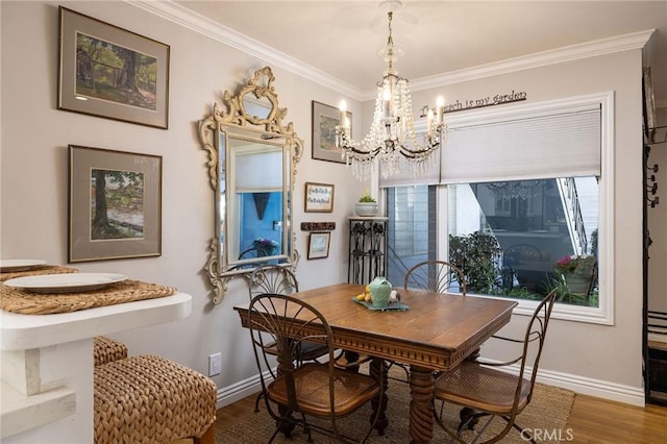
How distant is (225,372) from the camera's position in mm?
2906

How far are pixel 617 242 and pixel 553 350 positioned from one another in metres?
0.94

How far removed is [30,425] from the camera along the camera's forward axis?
68 cm

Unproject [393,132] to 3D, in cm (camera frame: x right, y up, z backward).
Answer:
(34, 51, -241)

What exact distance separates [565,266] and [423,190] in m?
1.36

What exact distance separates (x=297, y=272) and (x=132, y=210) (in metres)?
1.50

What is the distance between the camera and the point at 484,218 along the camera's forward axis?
146 inches

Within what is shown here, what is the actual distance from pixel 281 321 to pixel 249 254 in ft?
3.23

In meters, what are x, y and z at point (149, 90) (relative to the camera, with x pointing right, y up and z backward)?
(-1.05, 0.75, -2.41)

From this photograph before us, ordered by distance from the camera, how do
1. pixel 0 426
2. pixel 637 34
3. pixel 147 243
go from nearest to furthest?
pixel 0 426
pixel 147 243
pixel 637 34

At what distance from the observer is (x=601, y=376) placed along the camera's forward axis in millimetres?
3051

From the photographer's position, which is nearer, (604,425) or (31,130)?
(31,130)

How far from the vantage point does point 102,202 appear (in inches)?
86.4

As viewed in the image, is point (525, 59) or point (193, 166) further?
point (525, 59)

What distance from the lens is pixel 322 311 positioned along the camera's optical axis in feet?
7.63

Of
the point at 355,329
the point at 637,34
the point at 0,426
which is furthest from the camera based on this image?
the point at 637,34

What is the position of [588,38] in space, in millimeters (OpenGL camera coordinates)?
(1779, 1284, -2945)

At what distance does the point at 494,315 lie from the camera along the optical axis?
2.30 m

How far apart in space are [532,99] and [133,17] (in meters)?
2.86

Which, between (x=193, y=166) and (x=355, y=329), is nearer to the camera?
(x=355, y=329)

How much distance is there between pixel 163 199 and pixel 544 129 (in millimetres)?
2850

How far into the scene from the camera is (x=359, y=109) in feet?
14.0

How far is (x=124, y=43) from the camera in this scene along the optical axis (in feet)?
7.50
